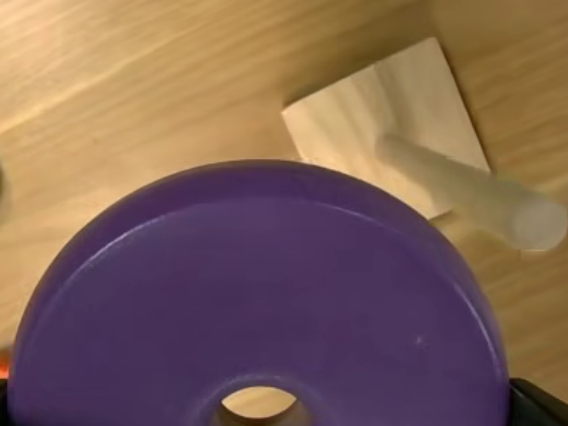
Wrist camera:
The distance separating the surface at 326,65 and the surface at 268,125 is roughly 4.3cm.
Checking the surface at 114,38 against the surface at 389,283, the one with less depth is the surface at 389,283.
The surface at 251,299 lies at roughly 7.6cm from the camera.
Looking through the camera, the surface at 488,85 is about 30.2cm away.
The distance separating the surface at 251,299 and the surface at 114,38 is roughly 25.6cm.
Seen from the camera, the surface at 326,65 lies at a depth of 29.8cm.
The 3D distance between the surface at 488,85 and the surface at 389,283 comes to 25.5cm.
From the viewpoint of this photo, the surface at 268,125 is 30.4cm away.
